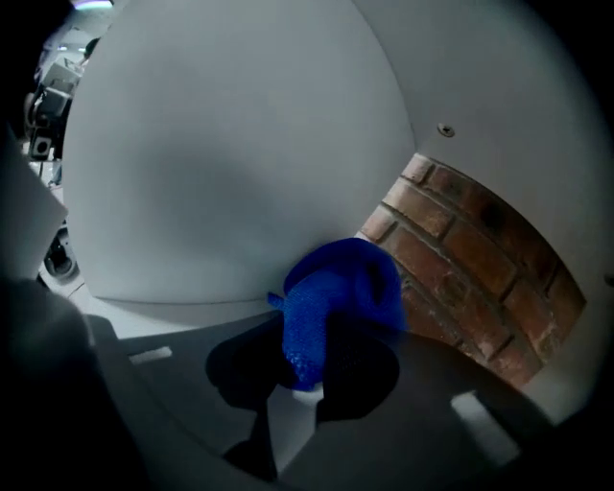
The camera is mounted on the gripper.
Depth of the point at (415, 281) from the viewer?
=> Approximately 17.8 cm
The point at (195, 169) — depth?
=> Approximately 5.2 cm
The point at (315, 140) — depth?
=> Approximately 7.4 cm
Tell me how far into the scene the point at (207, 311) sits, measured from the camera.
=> Approximately 10.5 cm
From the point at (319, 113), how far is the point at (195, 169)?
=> Approximately 7.0 cm
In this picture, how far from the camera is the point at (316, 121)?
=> Approximately 6.6 cm
